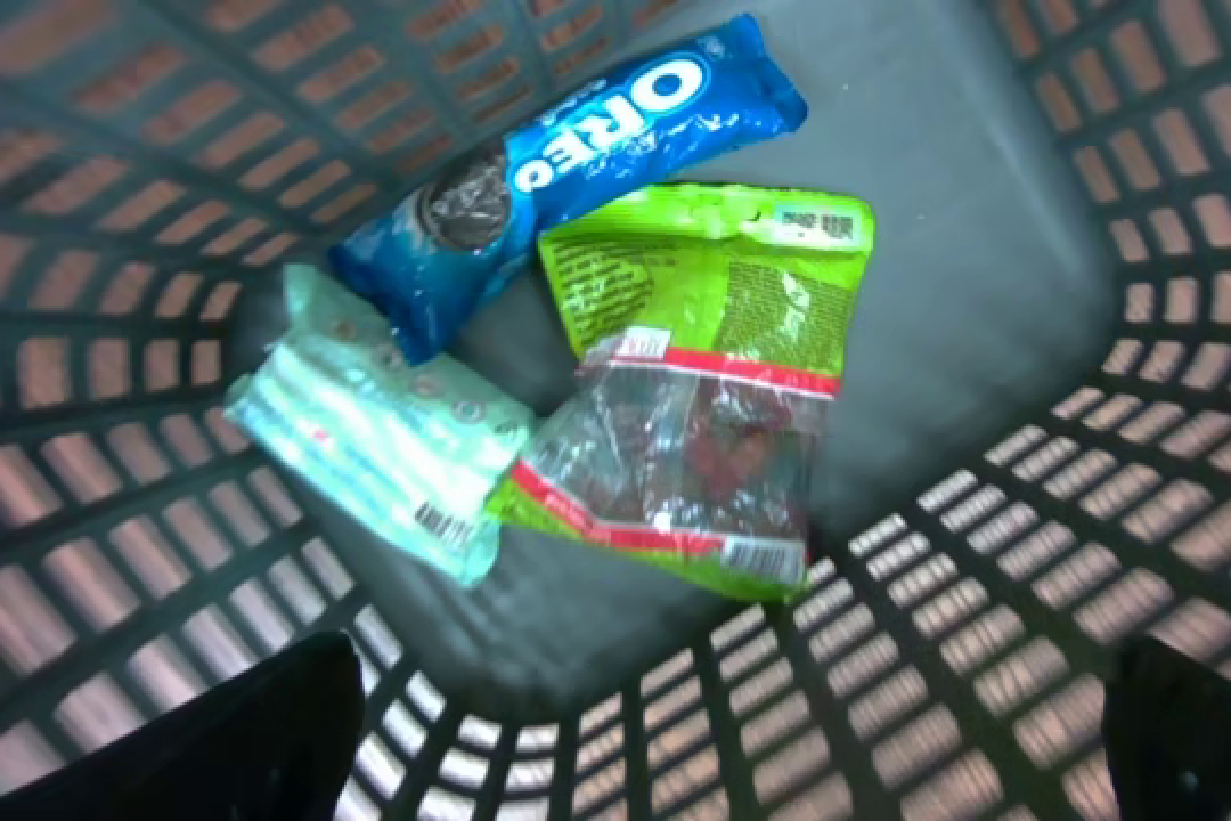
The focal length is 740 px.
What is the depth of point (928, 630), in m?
0.25
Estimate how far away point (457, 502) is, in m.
0.30
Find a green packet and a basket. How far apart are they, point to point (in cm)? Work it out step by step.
Green packet: at (703, 272), depth ≈ 29.4 cm
Basket: at (1138, 457), depth ≈ 26.5 cm
Offset in the image plane ≈ 17.3 cm
Depth offset = 29.4 − 26.5 = 2.9 cm
Distance = √(offset in the image plane² + depth offset²) = √(17.3² + 2.9²) = 17.5 cm
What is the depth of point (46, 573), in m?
0.20
